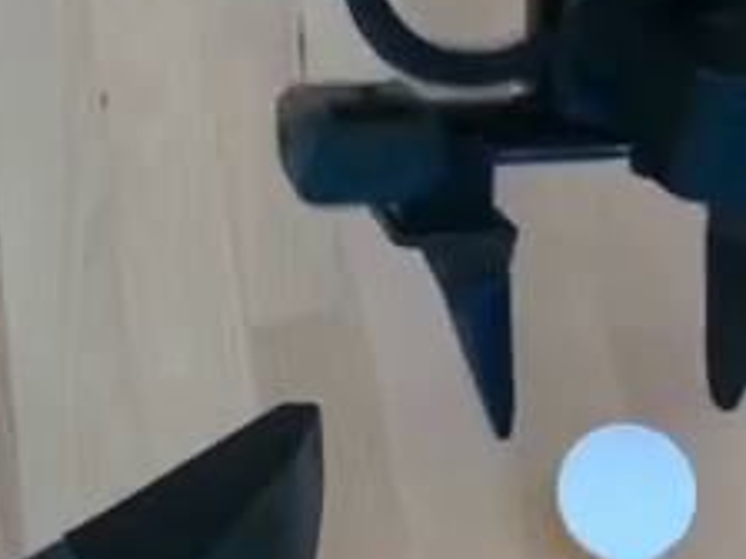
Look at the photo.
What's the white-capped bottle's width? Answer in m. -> I'd put it at 0.047 meters.
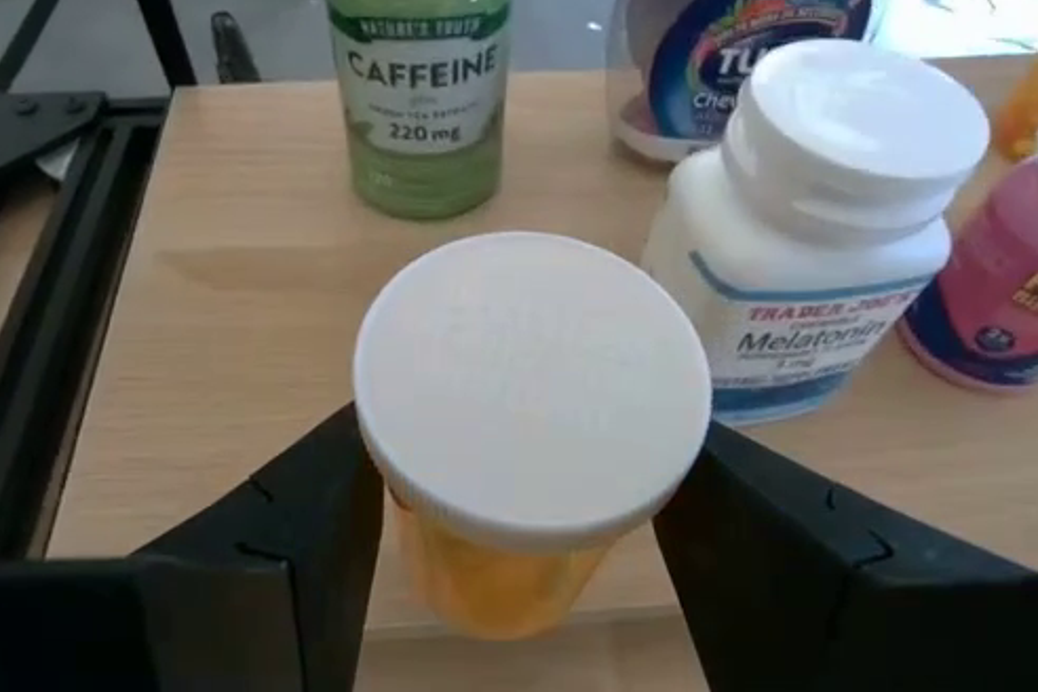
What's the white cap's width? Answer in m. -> I'd put it at 0.043 meters.
